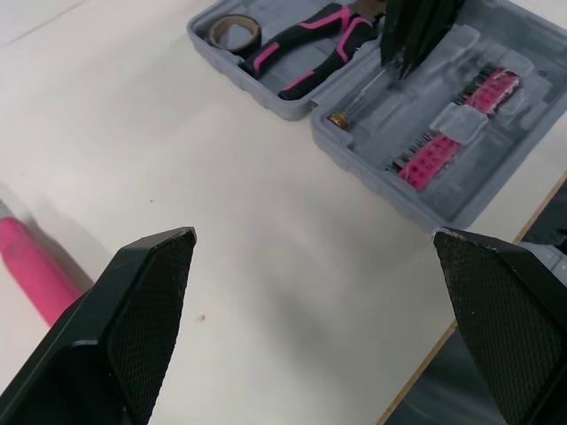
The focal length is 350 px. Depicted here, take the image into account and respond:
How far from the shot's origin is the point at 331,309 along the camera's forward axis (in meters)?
0.20

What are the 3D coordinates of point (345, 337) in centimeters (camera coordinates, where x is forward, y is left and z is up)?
(19.3, -3.3, -7.0)

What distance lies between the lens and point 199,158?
23.9cm

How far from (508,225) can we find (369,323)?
0.366ft

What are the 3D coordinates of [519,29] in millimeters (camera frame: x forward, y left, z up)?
(271, -185, 143)

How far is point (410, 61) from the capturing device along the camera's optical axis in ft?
0.77

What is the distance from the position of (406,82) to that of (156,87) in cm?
18.7

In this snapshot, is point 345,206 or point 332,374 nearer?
point 332,374

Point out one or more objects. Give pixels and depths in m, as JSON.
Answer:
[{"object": "tape roll", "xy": [232, 32], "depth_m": 0.277}]

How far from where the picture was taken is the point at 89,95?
0.864 ft

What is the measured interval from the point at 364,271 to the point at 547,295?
14.6 centimetres

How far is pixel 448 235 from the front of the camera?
0.10m

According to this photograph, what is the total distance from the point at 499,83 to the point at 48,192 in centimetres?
32.1

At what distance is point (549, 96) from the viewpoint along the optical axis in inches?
9.80

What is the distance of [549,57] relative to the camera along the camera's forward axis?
0.26 metres

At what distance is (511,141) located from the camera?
232 millimetres

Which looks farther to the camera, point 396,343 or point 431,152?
point 431,152

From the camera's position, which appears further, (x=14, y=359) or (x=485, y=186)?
(x=485, y=186)
